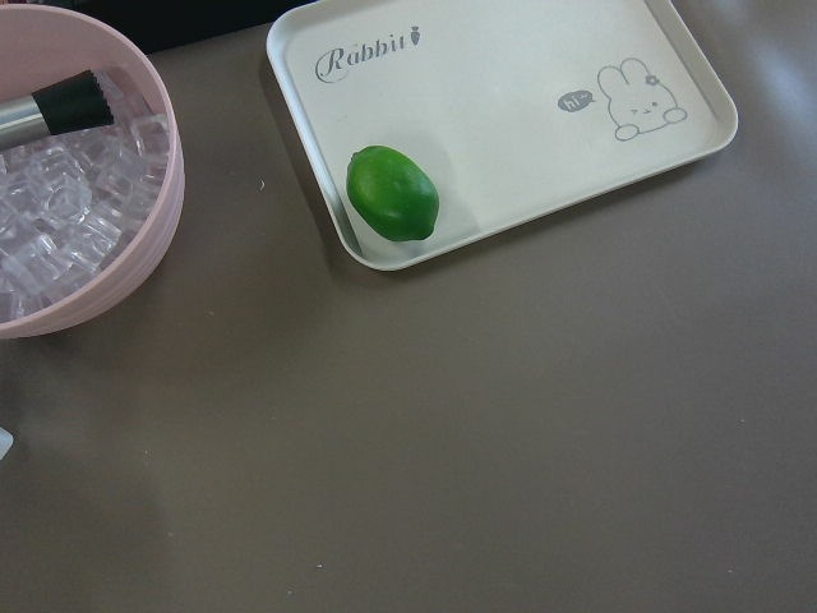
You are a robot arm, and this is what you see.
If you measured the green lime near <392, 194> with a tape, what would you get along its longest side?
Around 6.8 centimeters

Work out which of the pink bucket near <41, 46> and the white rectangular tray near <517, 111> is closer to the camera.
The pink bucket

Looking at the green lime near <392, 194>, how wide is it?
Around 4.7 centimeters

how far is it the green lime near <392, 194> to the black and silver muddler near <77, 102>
Around 18.6 centimeters

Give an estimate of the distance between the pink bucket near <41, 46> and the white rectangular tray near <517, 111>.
Around 30.9 centimeters

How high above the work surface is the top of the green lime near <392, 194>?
Around 4.8 centimeters

